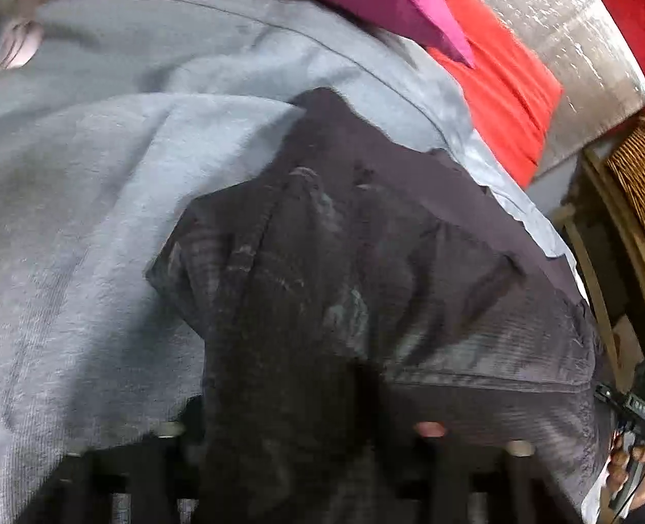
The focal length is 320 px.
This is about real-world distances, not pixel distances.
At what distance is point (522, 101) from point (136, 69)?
2.267ft

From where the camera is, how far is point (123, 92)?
141mm

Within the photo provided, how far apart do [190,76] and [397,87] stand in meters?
0.16

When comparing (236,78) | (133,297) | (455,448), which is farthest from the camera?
(236,78)

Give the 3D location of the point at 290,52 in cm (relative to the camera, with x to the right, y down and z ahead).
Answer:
(-1.9, -14.7, 18.3)

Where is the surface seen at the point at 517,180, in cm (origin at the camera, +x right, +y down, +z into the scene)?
(41.8, -18.0, 56.2)

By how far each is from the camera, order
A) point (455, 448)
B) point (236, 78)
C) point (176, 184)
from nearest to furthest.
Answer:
point (455, 448), point (176, 184), point (236, 78)

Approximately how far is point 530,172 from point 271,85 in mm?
645

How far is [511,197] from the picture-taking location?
424 millimetres

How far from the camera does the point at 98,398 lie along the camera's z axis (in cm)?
8.0

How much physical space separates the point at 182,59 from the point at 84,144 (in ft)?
0.31

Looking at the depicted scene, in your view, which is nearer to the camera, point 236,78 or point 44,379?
point 44,379

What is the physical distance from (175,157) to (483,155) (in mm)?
423

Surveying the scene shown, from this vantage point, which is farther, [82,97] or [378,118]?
[378,118]

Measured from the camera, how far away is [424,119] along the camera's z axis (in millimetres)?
254

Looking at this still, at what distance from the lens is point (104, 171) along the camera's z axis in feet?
0.39

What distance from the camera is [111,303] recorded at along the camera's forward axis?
9.9 centimetres

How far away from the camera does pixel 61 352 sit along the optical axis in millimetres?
79

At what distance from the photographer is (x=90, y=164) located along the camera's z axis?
0.382 feet

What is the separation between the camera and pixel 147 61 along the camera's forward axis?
15.6cm

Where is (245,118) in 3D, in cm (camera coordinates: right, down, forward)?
(-4.5, -8.7, 17.1)

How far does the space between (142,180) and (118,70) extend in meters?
0.10

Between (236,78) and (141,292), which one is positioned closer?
(141,292)
